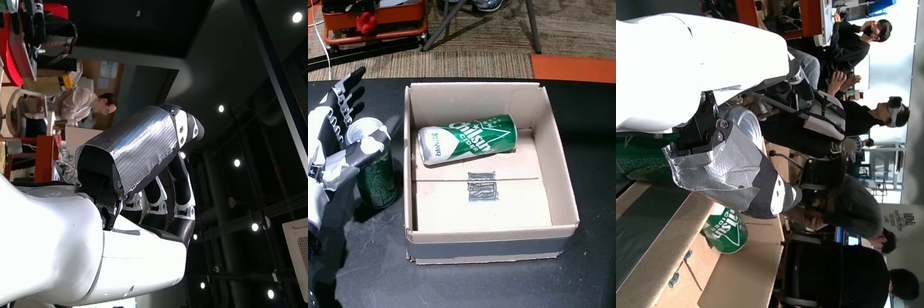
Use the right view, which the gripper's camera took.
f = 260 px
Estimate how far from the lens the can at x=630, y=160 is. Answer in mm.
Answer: 193 millimeters.
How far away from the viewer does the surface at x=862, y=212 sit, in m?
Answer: 1.199 meters.
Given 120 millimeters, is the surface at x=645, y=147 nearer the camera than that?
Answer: No.
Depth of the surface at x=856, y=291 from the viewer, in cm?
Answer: 107.8 centimeters.
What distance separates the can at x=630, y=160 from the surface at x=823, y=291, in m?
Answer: 1.158 meters.
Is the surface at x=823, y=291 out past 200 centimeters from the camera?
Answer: No.
